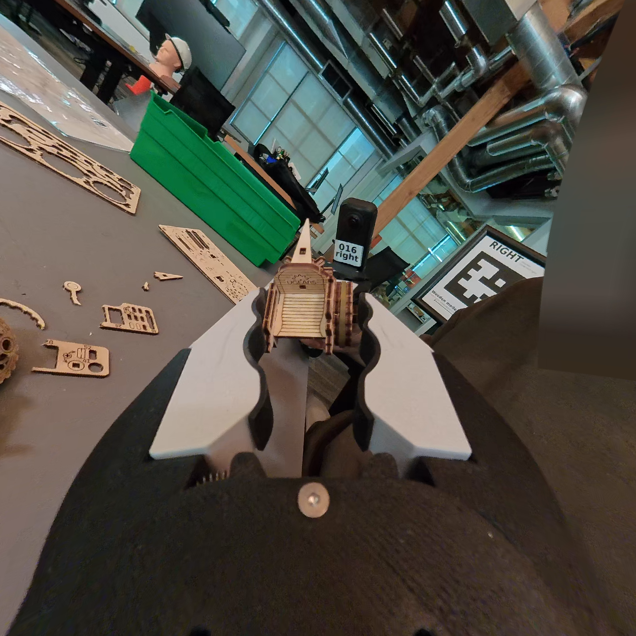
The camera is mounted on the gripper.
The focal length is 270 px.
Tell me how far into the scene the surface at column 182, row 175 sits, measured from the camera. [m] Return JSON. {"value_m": 0.437}
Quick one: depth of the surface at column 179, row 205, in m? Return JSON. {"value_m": 0.440}
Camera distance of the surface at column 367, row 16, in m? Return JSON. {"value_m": 3.302}
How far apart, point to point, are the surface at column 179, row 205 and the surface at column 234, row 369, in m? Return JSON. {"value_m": 0.456}
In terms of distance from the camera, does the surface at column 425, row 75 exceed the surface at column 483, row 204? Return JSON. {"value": false}
